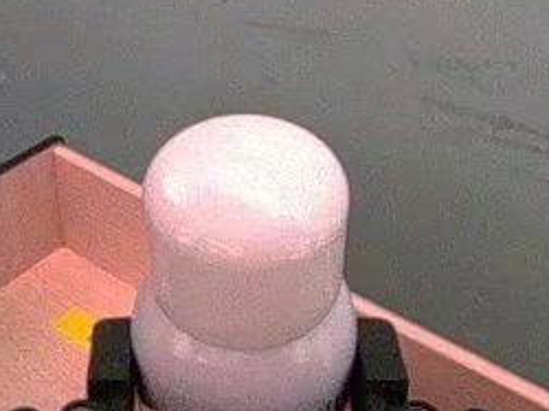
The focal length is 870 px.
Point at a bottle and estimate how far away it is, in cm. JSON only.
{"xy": [244, 315], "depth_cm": 13.6}
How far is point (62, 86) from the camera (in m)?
0.513
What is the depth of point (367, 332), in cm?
15.5
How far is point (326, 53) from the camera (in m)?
0.377
